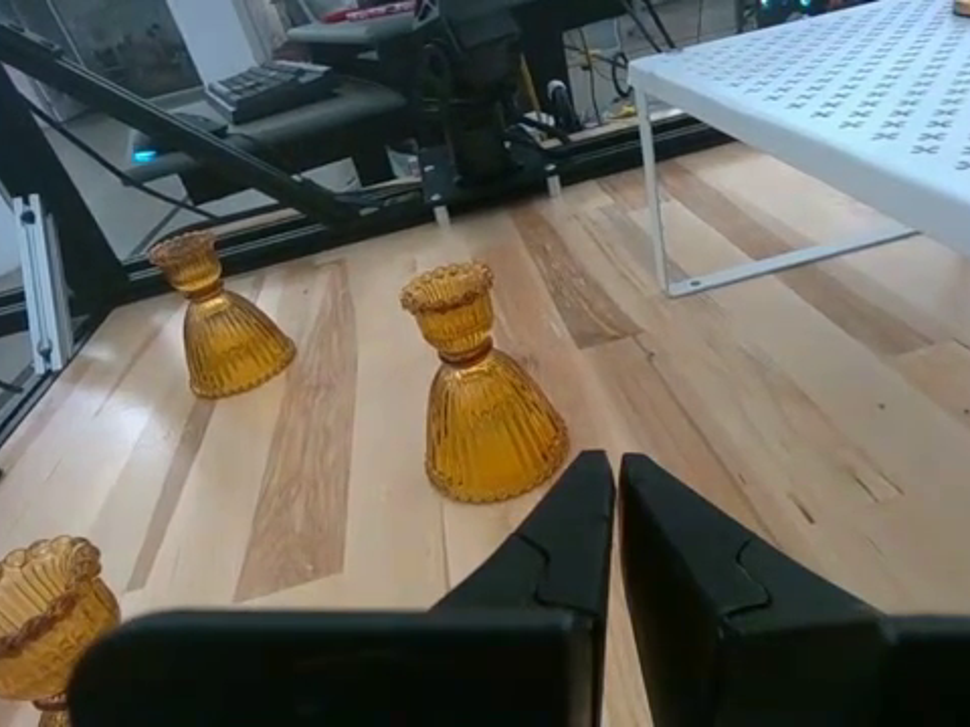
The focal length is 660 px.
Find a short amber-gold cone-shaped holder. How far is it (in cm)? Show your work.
Pixel: (496, 425)
Edge pixels: (468, 262), (504, 498)
Span in the image = sqrt((504 - 468)^2 + (498 - 262)^2) = 239 px
Real span: about 10.1 cm
Depth = focal length * real span / span in the image = 660 * 10.1 / 239 = 27.9 cm
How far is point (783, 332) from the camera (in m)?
0.351
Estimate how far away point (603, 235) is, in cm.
50.4
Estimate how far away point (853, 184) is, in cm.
17.4
